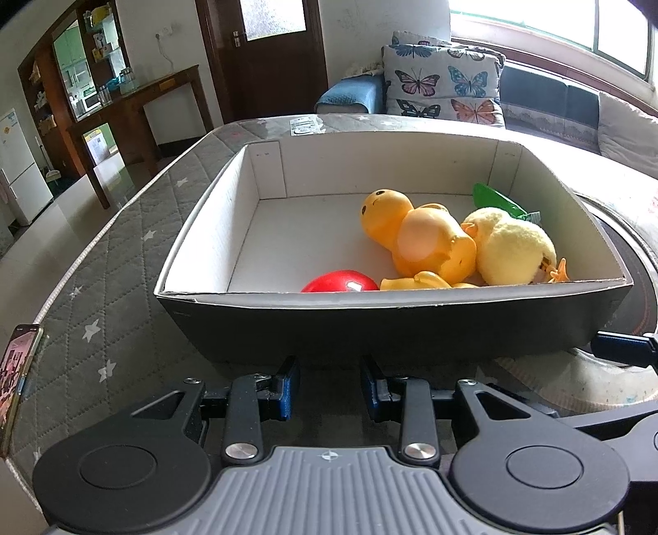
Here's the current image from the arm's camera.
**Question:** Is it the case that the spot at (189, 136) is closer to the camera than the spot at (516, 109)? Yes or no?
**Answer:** No.

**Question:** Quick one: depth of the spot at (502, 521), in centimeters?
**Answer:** Around 3.6 centimetres.

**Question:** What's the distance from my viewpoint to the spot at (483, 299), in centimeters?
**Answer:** Around 12.2 centimetres.

